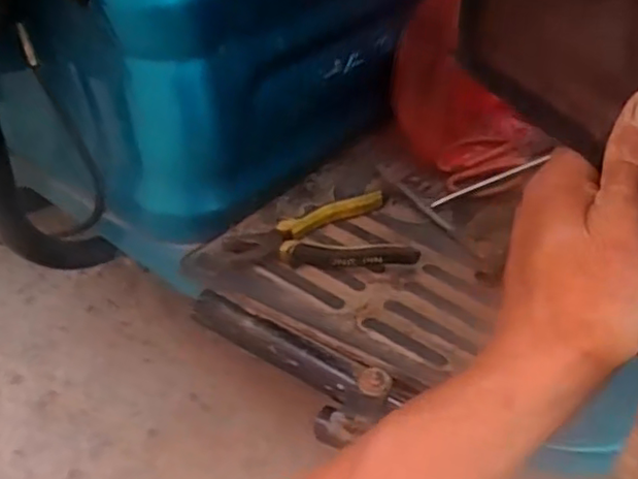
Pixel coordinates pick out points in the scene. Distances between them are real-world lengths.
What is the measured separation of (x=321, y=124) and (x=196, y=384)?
39.3 centimetres

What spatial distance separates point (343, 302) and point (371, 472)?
0.35 m

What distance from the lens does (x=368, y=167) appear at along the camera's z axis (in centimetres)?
77.7

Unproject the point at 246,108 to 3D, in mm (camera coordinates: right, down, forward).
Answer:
(-70, -126, 644)

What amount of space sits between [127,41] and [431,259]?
0.35m

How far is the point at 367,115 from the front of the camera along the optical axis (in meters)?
0.79

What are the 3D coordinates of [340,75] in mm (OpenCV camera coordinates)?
(24, -182, 745)

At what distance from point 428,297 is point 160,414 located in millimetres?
431

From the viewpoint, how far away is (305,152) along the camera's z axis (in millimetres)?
738

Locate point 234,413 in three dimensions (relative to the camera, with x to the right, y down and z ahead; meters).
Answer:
(-0.107, 0.219, 0.843)

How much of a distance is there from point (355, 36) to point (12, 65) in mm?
401

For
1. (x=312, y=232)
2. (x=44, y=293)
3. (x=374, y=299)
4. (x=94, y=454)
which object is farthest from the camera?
(x=44, y=293)

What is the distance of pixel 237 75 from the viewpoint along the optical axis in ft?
2.04

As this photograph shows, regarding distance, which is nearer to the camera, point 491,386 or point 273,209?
point 491,386

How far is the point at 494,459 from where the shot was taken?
0.906ft

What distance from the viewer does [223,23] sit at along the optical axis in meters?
0.59

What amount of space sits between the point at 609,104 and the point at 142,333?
2.585ft

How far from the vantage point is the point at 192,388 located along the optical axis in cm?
89.2

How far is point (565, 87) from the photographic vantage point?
0.30m

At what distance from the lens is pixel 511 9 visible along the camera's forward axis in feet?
0.98

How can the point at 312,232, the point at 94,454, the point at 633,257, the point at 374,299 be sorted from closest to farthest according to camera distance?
the point at 633,257, the point at 374,299, the point at 312,232, the point at 94,454

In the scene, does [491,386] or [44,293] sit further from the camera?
[44,293]
